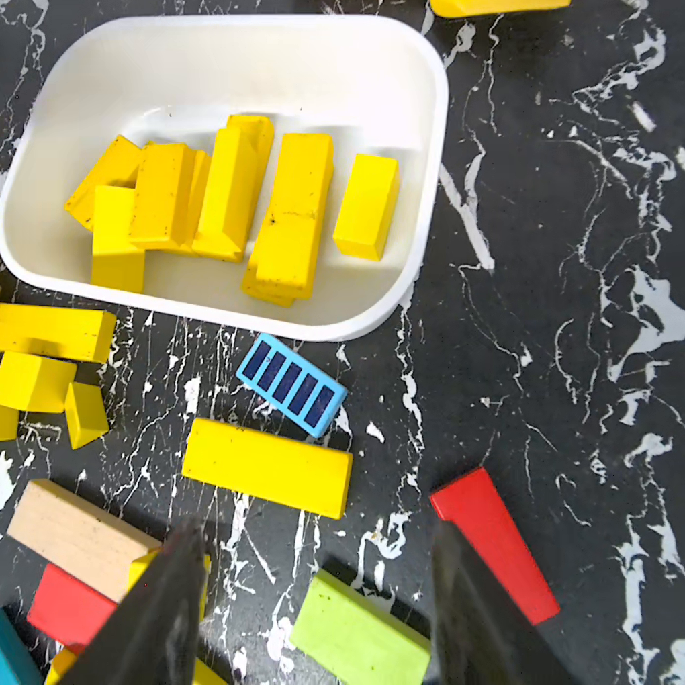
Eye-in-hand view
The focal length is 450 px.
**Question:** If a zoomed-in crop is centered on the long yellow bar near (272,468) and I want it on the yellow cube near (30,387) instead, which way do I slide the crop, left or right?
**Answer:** left

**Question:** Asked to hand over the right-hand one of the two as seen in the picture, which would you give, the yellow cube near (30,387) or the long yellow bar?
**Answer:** the long yellow bar

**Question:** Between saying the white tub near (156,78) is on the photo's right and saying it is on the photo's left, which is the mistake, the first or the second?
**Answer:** the first

